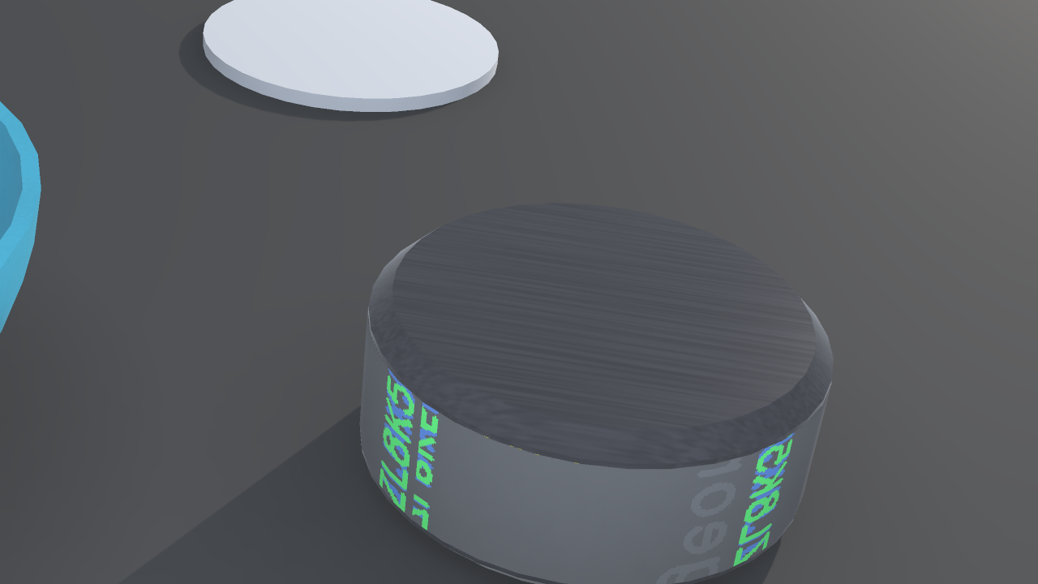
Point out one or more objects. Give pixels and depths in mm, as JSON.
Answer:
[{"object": "can", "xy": [591, 395], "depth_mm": 256}]

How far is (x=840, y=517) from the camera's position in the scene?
293mm

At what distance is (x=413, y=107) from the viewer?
16.88 inches

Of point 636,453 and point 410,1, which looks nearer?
point 636,453

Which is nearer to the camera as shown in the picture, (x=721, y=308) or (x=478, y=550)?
(x=478, y=550)

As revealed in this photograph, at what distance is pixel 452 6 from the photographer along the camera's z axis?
501mm

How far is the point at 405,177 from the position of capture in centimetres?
39.4

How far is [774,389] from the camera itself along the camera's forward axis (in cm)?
26.3

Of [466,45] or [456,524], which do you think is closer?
[456,524]

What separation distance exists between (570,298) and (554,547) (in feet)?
0.157

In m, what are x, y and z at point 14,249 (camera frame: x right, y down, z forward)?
(-0.080, -0.007, 0.245)

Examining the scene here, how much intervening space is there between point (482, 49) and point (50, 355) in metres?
0.192

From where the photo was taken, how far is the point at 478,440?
252mm

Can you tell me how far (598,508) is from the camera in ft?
0.827

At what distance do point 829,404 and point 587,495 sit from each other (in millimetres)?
92

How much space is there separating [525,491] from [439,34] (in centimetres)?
24.3

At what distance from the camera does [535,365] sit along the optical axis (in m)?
0.262

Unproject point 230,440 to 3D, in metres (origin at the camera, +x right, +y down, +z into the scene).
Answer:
(-0.054, 0.028, 0.293)
